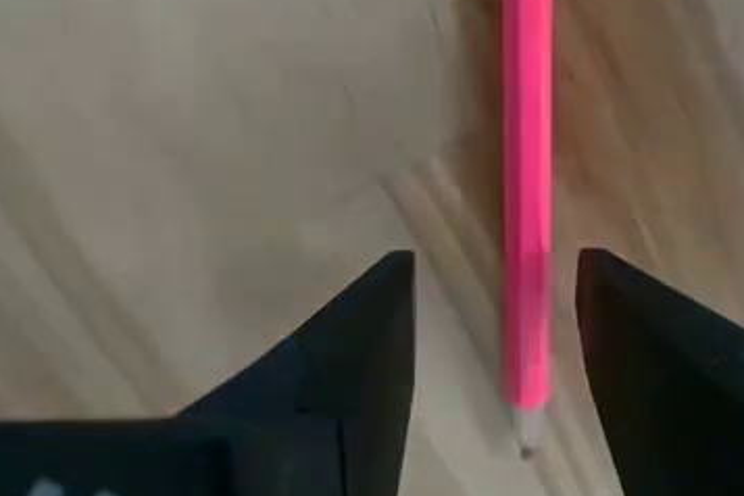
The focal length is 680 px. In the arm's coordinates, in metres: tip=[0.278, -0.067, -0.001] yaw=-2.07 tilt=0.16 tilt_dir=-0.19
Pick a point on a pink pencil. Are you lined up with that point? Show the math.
Pink pencil: at (530, 98)
Where the gripper would land: (504, 261)
Error right in the picture ≈ 0.004 m
Error up in the picture ≈ 0.028 m
Picture right, in the arm's axes = (cos(yaw), sin(yaw)) = (cos(-2.07), sin(-2.07)) = (-0.479, -0.878)
Picture up, in the arm's axes = (-sin(yaw), cos(yaw)) = (0.878, -0.479)
Move = error right × picture right + error up × picture up = 0.004 × (-0.479, -0.878) + 0.028 × (0.878, -0.479) = (0.023, -0.017) m
Target = tip + move = (0.278, -0.067) + (0.023, -0.017) = (0.301, -0.084) m
Distance to move = √(0.023² + (-0.017)²) = 0.029 m
Lined up (within 0.02 m)? 0.029 ≥ 0.02, so no
